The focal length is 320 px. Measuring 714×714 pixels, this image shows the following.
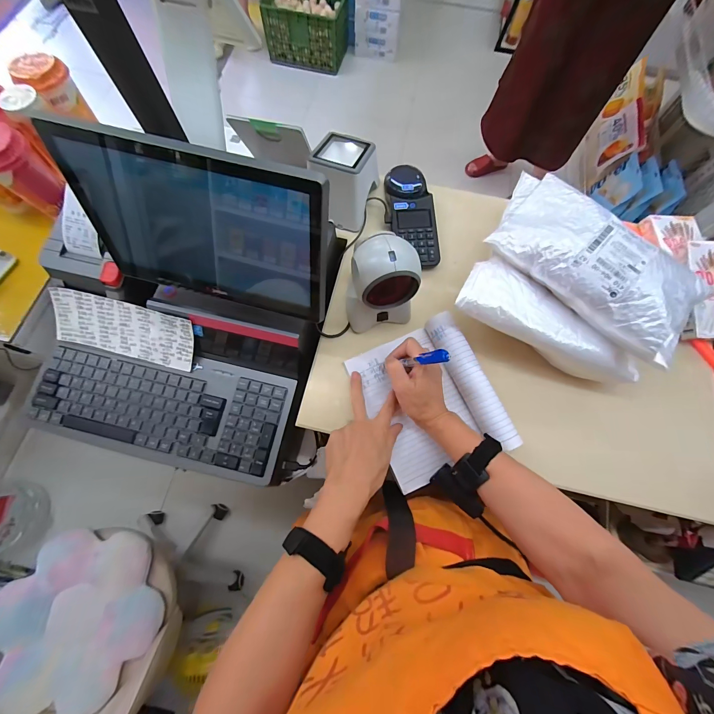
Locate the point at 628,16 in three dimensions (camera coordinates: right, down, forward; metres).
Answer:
(0.797, -1.000, 0.941)

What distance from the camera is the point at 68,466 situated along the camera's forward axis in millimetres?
1193

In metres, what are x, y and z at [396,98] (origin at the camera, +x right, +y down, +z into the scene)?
(0.207, -1.350, 1.669)

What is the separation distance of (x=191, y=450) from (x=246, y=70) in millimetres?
2352

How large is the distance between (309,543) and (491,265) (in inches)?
16.05

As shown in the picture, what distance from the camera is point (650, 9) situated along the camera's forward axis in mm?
928

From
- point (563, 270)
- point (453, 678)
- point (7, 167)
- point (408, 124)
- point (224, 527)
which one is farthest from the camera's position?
point (408, 124)

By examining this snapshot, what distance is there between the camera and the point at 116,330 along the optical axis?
49.4 cm

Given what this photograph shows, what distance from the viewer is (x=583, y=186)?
1.534 meters

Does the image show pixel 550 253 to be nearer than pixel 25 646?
Yes

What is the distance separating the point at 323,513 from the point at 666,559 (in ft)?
2.161

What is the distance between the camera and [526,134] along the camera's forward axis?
4.329 ft

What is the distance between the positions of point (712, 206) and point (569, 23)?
102.7cm

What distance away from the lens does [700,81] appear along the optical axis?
1.065 metres

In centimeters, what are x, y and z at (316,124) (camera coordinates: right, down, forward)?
(-22.0, -127.5, 175.4)

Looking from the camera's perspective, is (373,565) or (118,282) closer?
(373,565)

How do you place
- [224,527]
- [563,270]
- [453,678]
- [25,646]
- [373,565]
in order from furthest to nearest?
[224,527]
[25,646]
[563,270]
[373,565]
[453,678]

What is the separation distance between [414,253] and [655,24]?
134.9 cm

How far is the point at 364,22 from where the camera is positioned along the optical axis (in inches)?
71.44

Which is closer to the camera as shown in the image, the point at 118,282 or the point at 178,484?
the point at 118,282

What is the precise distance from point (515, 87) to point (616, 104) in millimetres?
796

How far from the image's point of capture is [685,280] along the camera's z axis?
1.373 ft

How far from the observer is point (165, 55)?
0.437 meters
